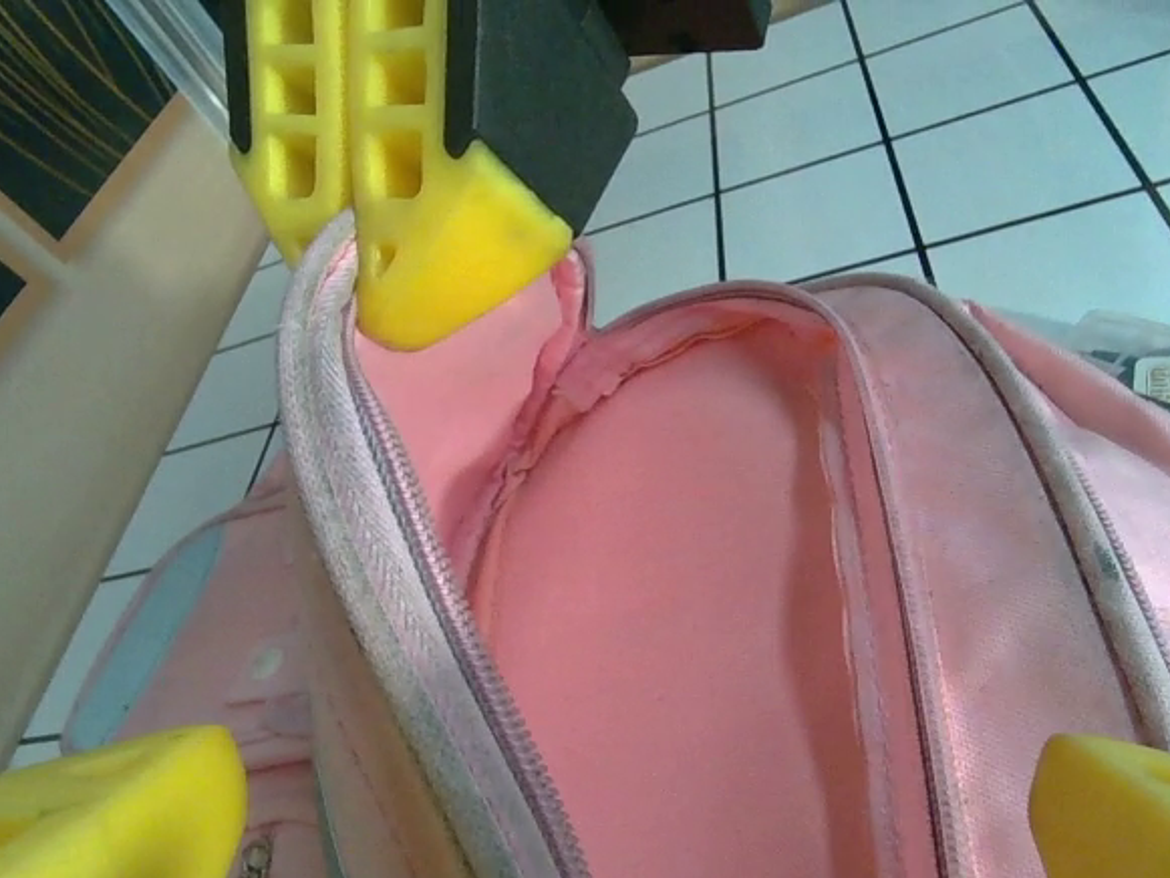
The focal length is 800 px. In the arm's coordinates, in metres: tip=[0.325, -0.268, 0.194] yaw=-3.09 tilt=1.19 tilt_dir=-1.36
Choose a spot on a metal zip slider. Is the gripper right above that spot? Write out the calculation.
Metal zip slider: pixel (254, 860)
Where the gripper would land: below the image
Offset right in the image: about -0.153 m
Offset up in the image: about 0.028 m
Image right, in the arm's axes = (cos(yaw), sin(yaw)) = (cos(-3.09), sin(-3.09)) = (-0.999, -0.052)
Image up, in the arm's axes = (-sin(yaw), cos(yaw)) = (0.052, -0.999)
Move = offset right * image right + offset up * image up = -0.153 * (-0.999, -0.052) + 0.028 * (0.052, -0.999) = (0.154, -0.020) m
New position = tip + move = (0.325, -0.268) + (0.154, -0.020) = (0.479, -0.288) m
Length of the move = sqrt(0.154^2 + (-0.020)^2) = 0.155 m
Lined up (within 0.02 m)? 0.155 >= 0.02, so no
